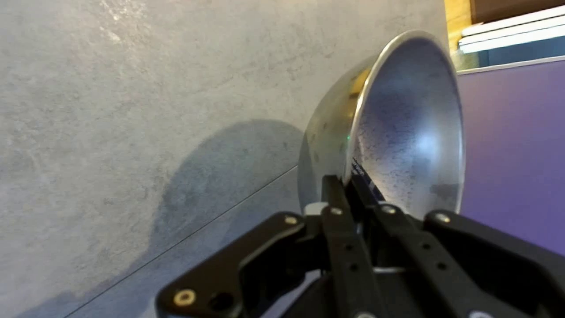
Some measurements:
Is the bowl at <410, 115> less than 34 cm out from the lens? -> yes
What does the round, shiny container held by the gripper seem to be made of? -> Metal, probably steel.
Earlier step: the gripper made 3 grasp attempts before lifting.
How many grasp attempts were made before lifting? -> The gripper made 3 grasp attempts before lifting.
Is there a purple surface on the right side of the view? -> Yes, there is.
Depth of the point at <102, 19> from the viewer? Tell me briefly. -> That's 20.5 cm.
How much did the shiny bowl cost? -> The photo can't show what the bowl cost.
